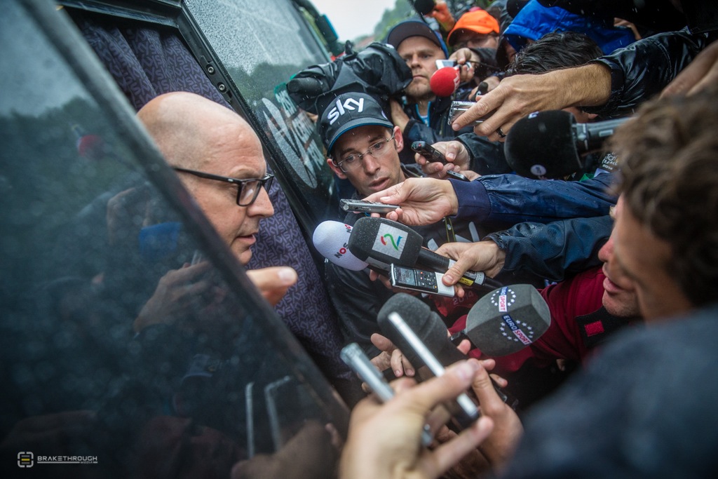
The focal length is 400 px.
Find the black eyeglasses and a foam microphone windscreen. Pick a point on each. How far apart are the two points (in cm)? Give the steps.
Black eyeglasses: at (242, 184), depth: about 54.1 cm
Foam microphone windscreen: at (507, 320), depth: about 42.2 cm
Gap in the image plane: about 35.3 cm
Depth gap = 54.1 - 42.2 = 11.9 cm
Straight-line distance = sqrt(gap in the image plane^2 + depth gap^2) = sqrt(35.3^2 + 11.9^2) = 37.3 cm
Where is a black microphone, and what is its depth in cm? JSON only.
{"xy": [402, 248], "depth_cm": 53.6}
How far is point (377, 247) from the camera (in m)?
0.53
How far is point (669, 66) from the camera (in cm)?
60.5
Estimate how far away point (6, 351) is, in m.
0.24
